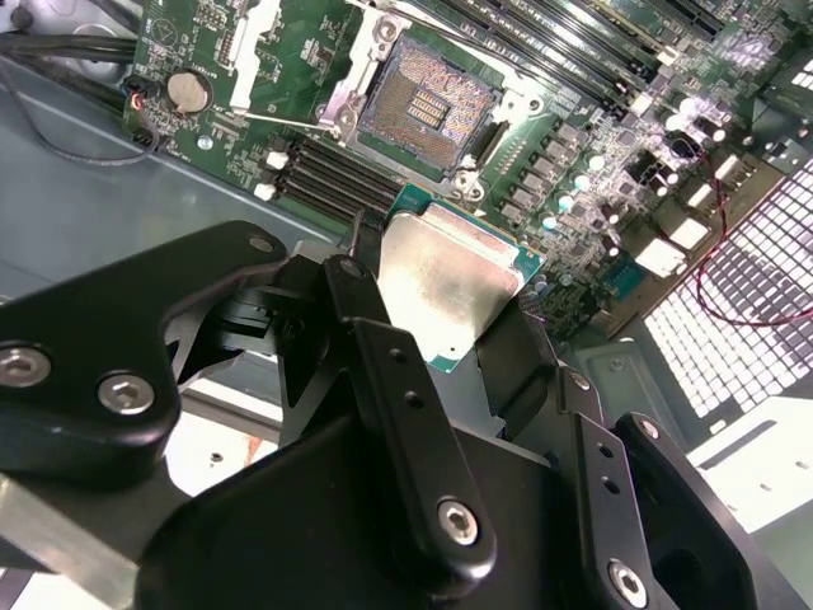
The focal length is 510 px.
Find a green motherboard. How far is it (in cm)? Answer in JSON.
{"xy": [560, 120], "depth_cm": 26.2}
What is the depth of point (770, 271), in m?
0.229
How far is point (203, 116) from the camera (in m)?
0.267
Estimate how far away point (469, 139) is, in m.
0.269
